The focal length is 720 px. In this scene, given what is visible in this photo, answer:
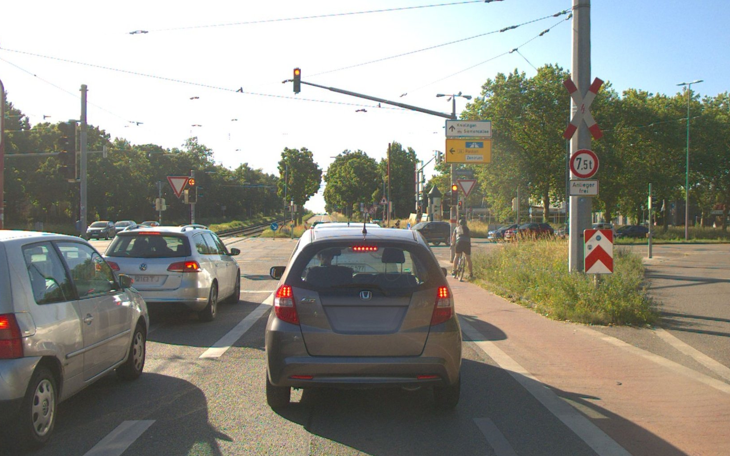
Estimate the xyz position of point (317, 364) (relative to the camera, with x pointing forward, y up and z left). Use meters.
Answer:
(5.68, -1.03, 0.37)

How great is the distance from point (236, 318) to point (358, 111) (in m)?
15.8

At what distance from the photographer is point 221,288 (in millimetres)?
12234

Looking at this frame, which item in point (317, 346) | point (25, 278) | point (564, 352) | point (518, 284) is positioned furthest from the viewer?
point (518, 284)

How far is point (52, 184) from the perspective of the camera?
76687 mm

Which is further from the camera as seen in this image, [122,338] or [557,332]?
[557,332]

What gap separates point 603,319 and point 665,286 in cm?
799

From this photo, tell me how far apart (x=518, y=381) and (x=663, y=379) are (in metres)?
1.60

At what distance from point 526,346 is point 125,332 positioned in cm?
525

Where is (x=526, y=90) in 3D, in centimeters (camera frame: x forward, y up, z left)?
(7744, 1413, -1742)

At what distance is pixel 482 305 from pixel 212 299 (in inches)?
220

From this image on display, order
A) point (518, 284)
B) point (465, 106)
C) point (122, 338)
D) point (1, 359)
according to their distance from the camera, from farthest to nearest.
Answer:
point (465, 106), point (518, 284), point (122, 338), point (1, 359)

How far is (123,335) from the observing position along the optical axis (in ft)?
21.2

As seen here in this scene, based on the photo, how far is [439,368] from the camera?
569cm

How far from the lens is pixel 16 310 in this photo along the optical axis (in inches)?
187

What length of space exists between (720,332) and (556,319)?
102 inches

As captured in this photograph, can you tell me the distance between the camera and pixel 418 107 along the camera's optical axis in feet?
96.6

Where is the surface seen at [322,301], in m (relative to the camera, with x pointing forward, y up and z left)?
(5.69, -0.56, 0.34)

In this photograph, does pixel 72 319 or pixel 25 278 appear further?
pixel 72 319

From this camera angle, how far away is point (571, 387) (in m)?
7.13

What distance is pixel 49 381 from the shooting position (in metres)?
4.94

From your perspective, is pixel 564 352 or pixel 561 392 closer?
pixel 561 392

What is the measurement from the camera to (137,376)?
23.4 ft
